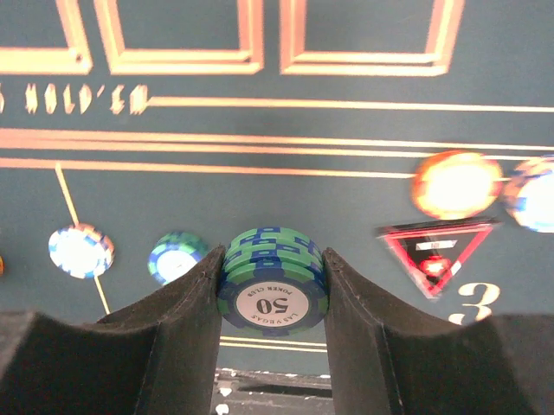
The depth gap between the point at <179, 308> and the farther point at <199, 87> is 9.9 centimeters.
In this photo, of the point at <54, 17> and the point at <171, 258>, the more distant one is the point at <171, 258>.
The point at <487, 114> sits 17.7 centimeters from the camera.
The distance between the lens and the point at <342, 277> is 10.8 centimeters.
The camera sees the point at <144, 83> at a depth of 18.3 centimeters.
The straight-line distance between the point at <179, 308> and the point at <199, 87> is 13.5 centimeters.
